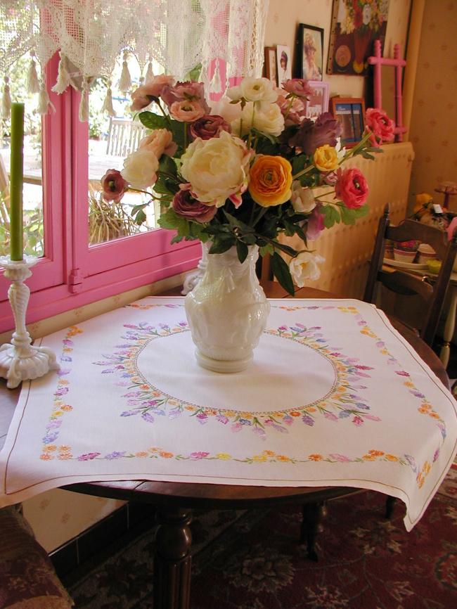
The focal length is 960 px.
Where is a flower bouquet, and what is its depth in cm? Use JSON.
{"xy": [245, 168], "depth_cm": 163.0}
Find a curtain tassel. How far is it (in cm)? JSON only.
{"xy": [84, 101], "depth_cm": 185.1}
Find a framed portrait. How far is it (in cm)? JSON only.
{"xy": [309, 52], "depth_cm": 273.5}
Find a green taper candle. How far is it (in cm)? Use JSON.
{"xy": [17, 182], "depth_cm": 167.1}
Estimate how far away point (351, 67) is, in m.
3.032
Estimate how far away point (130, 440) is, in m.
1.606
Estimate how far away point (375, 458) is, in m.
1.585
